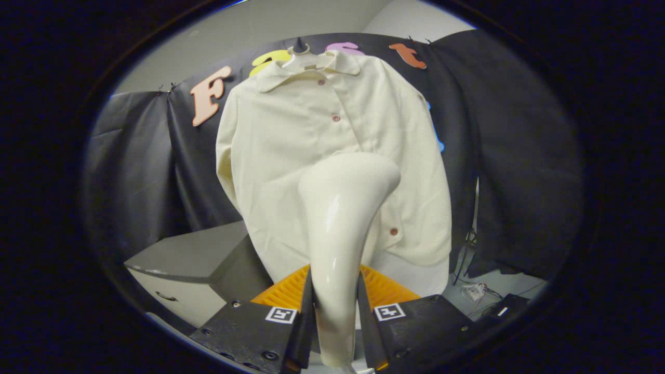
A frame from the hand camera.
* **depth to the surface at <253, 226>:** 264 mm.
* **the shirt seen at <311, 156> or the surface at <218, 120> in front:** The shirt seen at <311, 156>.
